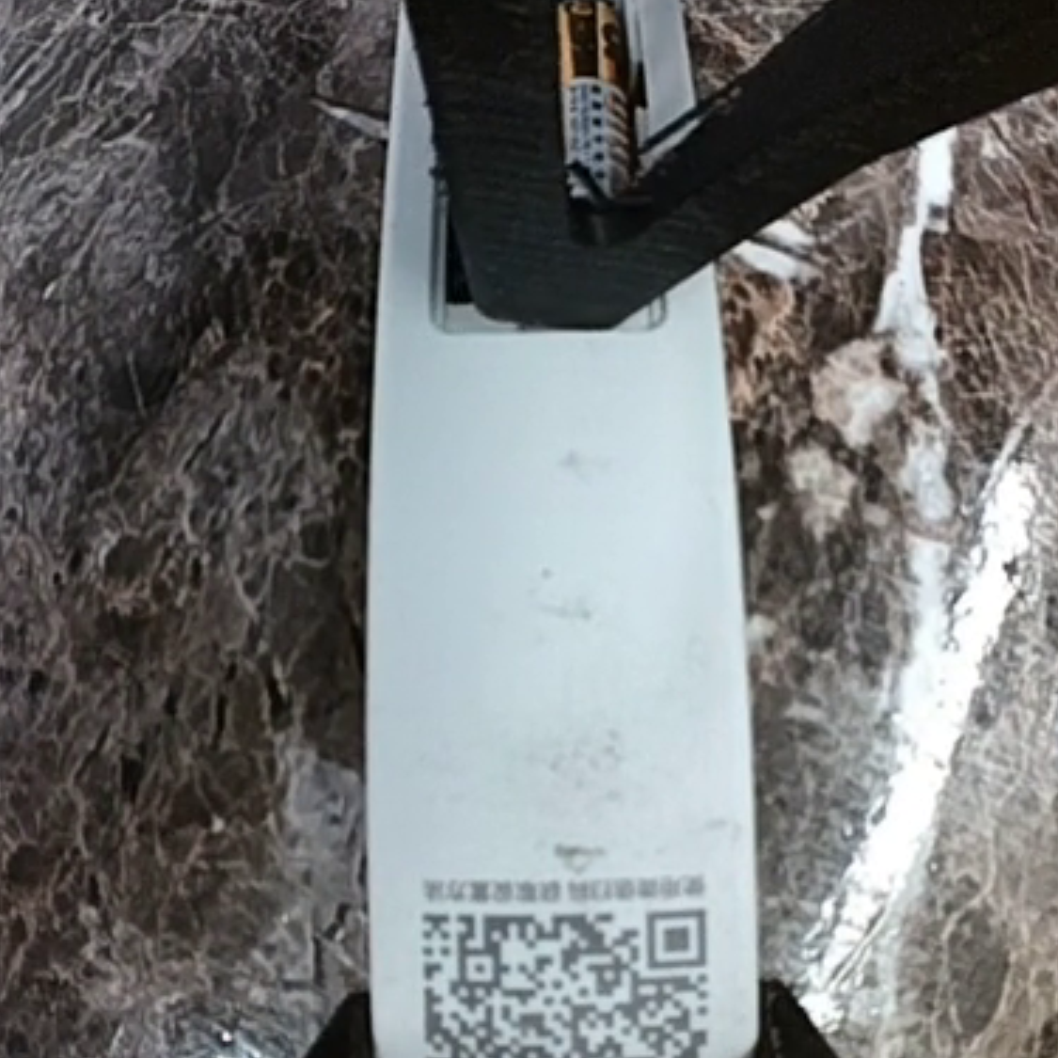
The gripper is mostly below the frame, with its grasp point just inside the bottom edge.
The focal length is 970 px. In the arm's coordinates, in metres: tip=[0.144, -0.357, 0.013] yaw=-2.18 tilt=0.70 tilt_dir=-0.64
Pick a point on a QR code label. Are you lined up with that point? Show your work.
QR code label: pixel (565, 1022)
Going straight down, the gripper lands at: (569, 1032)
Gap right in the image: about 0.000 m
Gap up in the image: about 0.006 m
Image right, in the arm's axes = (cos(yaw), sin(yaw)) = (cos(-2.18), sin(-2.18)) = (-0.572, -0.820)
Image up, in the arm's axes = (-sin(yaw), cos(yaw)) = (0.820, -0.572)
Move = gap right * image right + gap up * image up = 0.000 * (-0.572, -0.820) + 0.006 * (0.820, -0.572) = (0.005, -0.003) m
Goal = tip + move = (0.144, -0.357) + (0.005, -0.003) = (0.149, -0.360) m
Distance to move = sqrt(0.005^2 + (-0.003)^2) = 0.006 m
Lined up (within 0.02 m)? 0.006 < 0.02, so yes
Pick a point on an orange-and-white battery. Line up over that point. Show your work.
Orange-and-white battery: pixel (591, 23)
Going straight down, the gripper lands at: (569, 1032)
Gap right in the image: about 0.004 m
Gap up in the image: about 0.115 m
Image right, in the arm's axes = (cos(yaw), sin(yaw)) = (cos(-2.18), sin(-2.18)) = (-0.572, -0.820)
Image up, in the arm's axes = (-sin(yaw), cos(yaw)) = (0.820, -0.572)
Move = gap right * image right + gap up * image up = 0.004 * (-0.572, -0.820) + 0.115 * (0.820, -0.572) = (0.092, -0.069) m
Goal = tip + move = (0.144, -0.357) + (0.092, -0.069) = (0.236, -0.426) m
Distance to move = sqrt(0.092^2 + (-0.069)^2) = 0.115 m
Already lined up (within 0.02 m)? 0.115 >= 0.02, so no
